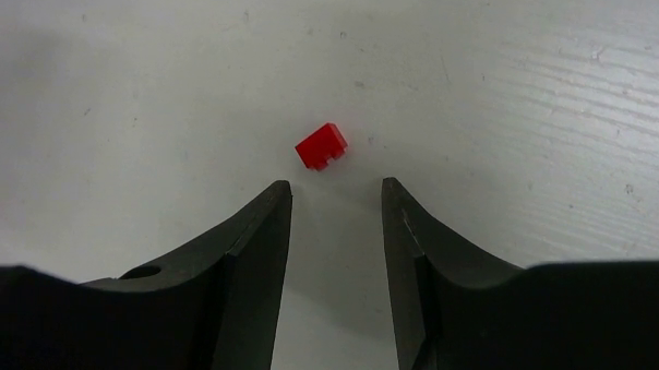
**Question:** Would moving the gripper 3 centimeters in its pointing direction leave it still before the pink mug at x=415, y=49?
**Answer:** I'd need a view that shows the pink mug, and this one doesn't.

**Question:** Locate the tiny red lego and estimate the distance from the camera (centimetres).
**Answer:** x=322, y=145, 16 centimeters

